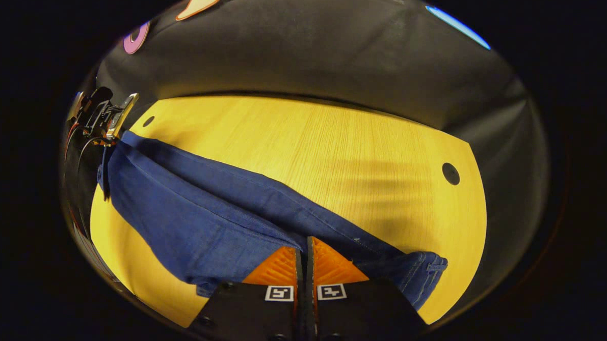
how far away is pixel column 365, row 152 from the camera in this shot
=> Roughly 10.1 inches.
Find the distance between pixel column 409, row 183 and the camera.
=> Roughly 8.7 inches.
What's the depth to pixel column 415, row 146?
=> Roughly 10.4 inches.
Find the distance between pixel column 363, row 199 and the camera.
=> Roughly 8.3 inches.
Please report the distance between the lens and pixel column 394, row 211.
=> Roughly 7.8 inches.
